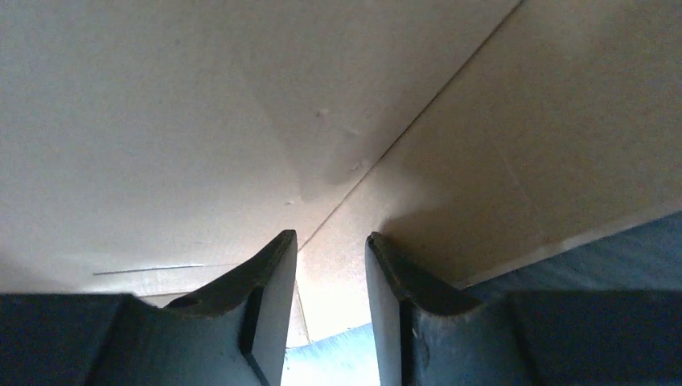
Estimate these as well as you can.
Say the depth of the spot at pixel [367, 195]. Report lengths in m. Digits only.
0.157
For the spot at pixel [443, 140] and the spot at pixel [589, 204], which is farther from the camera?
spot at pixel [443, 140]
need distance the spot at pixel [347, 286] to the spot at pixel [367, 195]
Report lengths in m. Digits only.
0.051
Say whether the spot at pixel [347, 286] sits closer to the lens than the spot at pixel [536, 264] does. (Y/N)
N.
